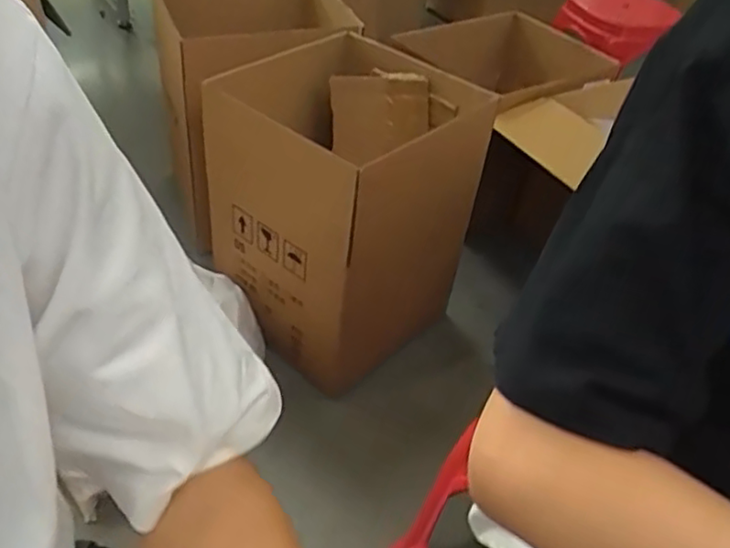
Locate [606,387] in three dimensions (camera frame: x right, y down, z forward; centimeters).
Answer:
(10.3, 4.8, 28.8)

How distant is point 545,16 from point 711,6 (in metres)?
1.57

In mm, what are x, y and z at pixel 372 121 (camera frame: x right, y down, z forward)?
(14, -301, 1306)

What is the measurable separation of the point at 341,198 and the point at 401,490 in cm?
56.6

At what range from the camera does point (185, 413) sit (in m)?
0.27

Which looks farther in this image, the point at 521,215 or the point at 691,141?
the point at 521,215

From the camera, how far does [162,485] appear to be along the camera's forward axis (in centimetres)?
29.0

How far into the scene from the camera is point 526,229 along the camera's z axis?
4.720 feet

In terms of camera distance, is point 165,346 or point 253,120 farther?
point 253,120

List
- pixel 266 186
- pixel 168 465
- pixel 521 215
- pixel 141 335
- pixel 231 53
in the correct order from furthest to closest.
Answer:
pixel 521 215 > pixel 231 53 > pixel 266 186 > pixel 168 465 > pixel 141 335

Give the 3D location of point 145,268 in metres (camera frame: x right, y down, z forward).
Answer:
(-0.085, -0.002, 0.253)

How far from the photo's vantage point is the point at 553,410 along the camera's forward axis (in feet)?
0.98

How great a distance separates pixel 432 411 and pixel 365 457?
0.16 metres

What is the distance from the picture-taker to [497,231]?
1.50 meters

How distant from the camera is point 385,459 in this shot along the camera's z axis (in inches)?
49.48

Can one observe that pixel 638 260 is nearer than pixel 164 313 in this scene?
No

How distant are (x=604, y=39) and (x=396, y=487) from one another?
47.69 inches

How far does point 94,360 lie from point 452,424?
3.573 feet

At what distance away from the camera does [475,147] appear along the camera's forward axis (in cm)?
124.4

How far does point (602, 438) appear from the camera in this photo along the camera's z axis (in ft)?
0.96

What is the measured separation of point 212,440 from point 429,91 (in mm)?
1043

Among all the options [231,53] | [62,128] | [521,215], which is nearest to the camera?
[62,128]

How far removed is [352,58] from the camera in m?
1.28
